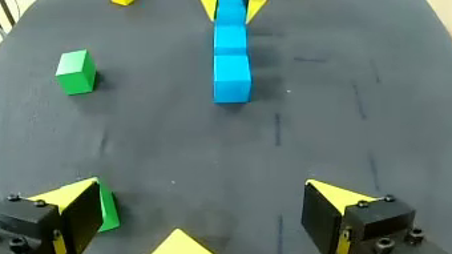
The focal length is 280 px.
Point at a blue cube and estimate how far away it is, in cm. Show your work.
Location: (231, 79)
Edges: (232, 56), (232, 103)
Apparent size = 103 - 56 = 47 px
Real size ≈ 4.0 cm
Distance from the camera = focal length · real size / apparent size = 280 · 4.0 / 47 = 23.8 cm
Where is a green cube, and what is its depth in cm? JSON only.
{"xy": [77, 72], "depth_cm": 23.8}
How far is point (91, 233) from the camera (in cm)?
8.9
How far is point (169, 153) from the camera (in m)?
0.22
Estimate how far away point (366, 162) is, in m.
0.20
